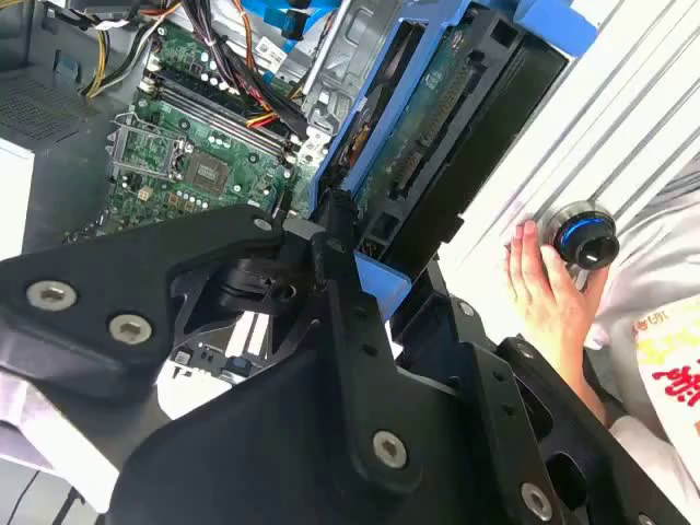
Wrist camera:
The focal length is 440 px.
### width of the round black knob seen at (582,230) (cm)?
About 6.7 centimetres, judging by the image.

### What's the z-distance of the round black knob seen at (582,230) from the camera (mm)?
The depth is 466 millimetres.

